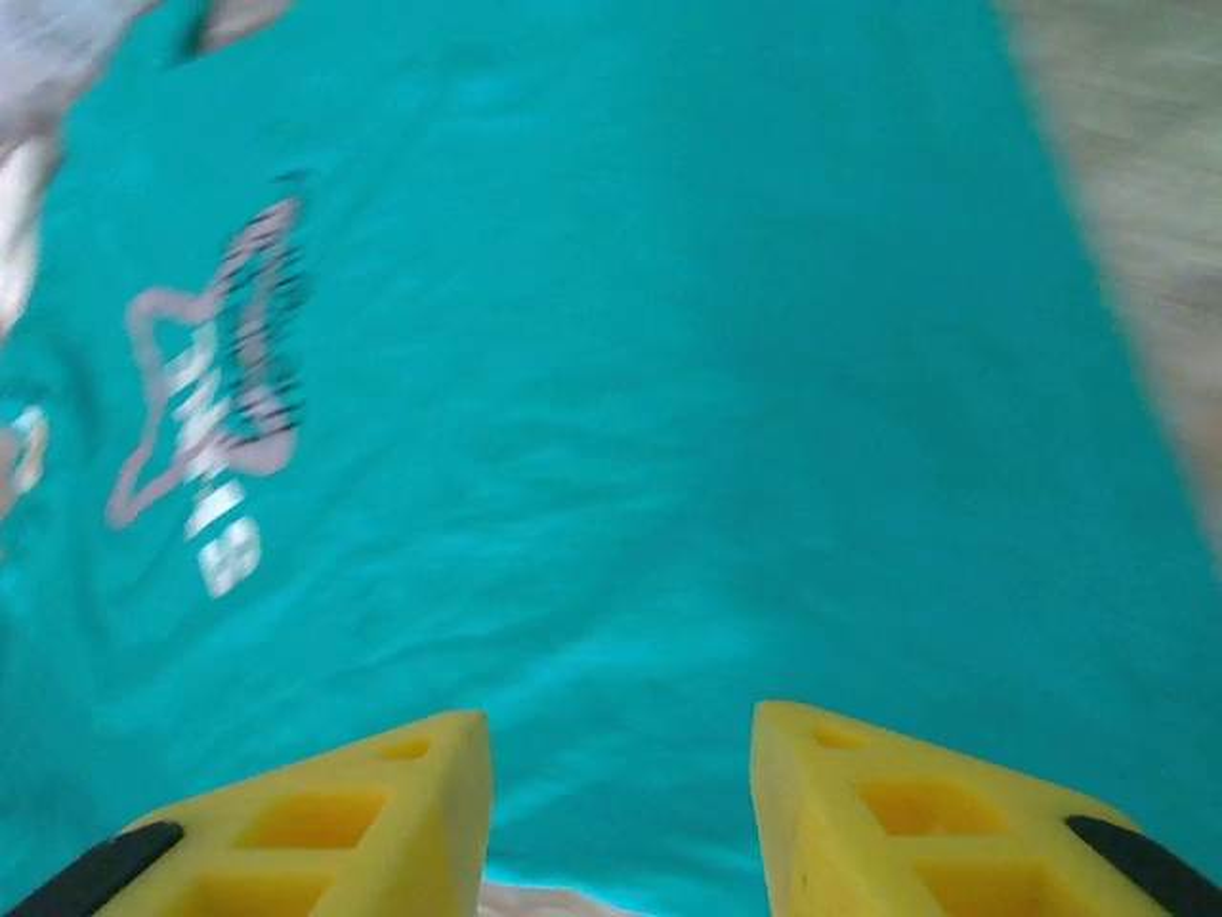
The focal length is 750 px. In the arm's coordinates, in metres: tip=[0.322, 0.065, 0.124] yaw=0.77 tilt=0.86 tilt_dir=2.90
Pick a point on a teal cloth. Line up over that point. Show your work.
Teal cloth: at (718, 396)
Going straight down, the gripper lands at: (853, 695)
Offset right in the image: about -0.030 m
Offset up in the image: about 0.084 m
Image right, in the arm's axes = (cos(yaw), sin(yaw)) = (cos(0.77), sin(0.77)) = (0.718, 0.696)
Image up, in the arm's axes = (-sin(yaw), cos(yaw)) = (-0.696, 0.718)
Move = offset right * image right + offset up * image up = -0.030 * (0.718, 0.696) + 0.084 * (-0.696, 0.718) = (-0.080, 0.039) m
New position = tip + move = (0.322, 0.065) + (-0.080, 0.039) = (0.242, 0.104) m
Distance to move = sqrt((-0.080)^2 + 0.039^2) = 0.089 m
Lined up already (within 0.02 m)? 0.089 >= 0.02, so no
